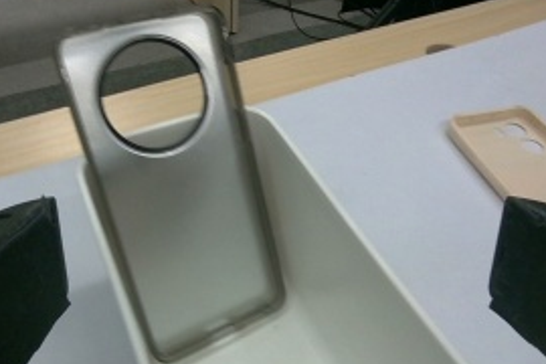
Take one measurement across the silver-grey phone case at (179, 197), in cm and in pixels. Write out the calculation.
Actual span ≈ 16.5 cm
Edges: (136, 23), (215, 339)
Span in the image = √((215 − 136)² + (339 − 23)²) = 326 px
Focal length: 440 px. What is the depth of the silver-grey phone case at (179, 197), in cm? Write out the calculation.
Depth = focal length × actual span ÷ span in the image = 440 × 16.5 ÷ 326 = 22.3 cm
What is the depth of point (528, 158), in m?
0.345
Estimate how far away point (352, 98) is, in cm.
40.0
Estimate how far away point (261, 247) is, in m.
0.238
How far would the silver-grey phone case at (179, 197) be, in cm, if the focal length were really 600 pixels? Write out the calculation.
Depth = focal length × actual span ÷ span in the image = 600 × 16.5 ÷ 326 = 30.4 cm
